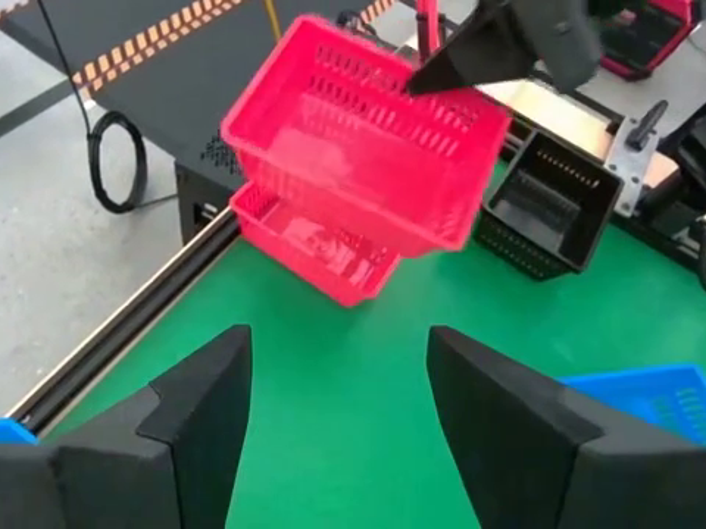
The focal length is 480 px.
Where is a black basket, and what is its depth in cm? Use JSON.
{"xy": [550, 204], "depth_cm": 54.4}
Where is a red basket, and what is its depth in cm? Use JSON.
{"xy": [374, 156], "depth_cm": 35.5}
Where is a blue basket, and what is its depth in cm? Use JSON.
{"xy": [665, 394], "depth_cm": 42.9}
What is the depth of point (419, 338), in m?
0.45
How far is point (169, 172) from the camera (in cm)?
151.4
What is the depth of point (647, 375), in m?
0.41
